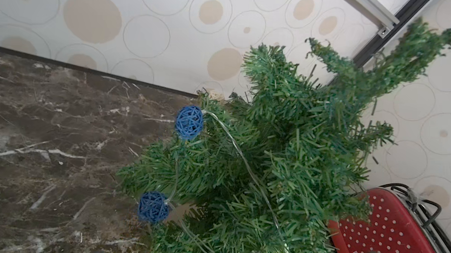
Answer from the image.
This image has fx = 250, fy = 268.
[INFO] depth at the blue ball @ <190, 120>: 21.6 cm.
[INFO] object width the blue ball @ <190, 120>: 2.4 cm.
